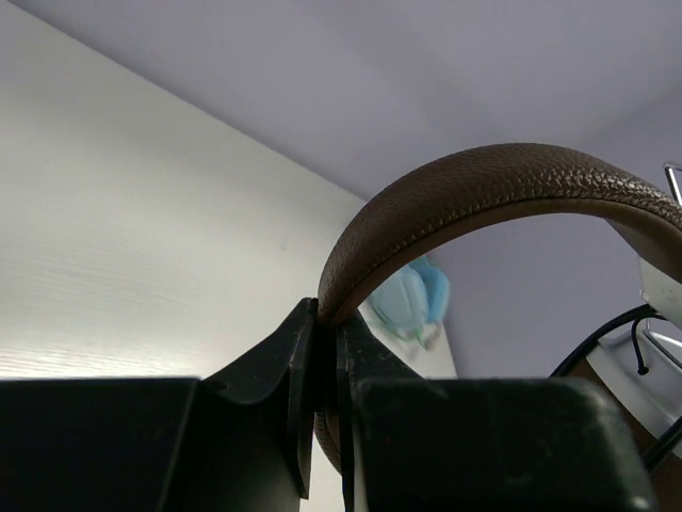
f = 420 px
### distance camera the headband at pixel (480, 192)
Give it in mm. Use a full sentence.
The headband at pixel (480, 192) appears at a camera distance of 105 millimetres.

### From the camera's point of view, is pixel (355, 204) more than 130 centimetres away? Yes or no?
No.

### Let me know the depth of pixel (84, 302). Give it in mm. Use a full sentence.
The distance between the lens and pixel (84, 302) is 380 millimetres.

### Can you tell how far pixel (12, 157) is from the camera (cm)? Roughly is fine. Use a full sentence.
Measured from the camera, pixel (12, 157) is 38 centimetres away.

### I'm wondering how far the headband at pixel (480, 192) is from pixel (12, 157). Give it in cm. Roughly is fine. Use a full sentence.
Going straight from pixel (12, 157) to the headband at pixel (480, 192) covers 45 centimetres.

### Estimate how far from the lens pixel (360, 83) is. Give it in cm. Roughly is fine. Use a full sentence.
The estimated depth of pixel (360, 83) from the camera is 62 centimetres.

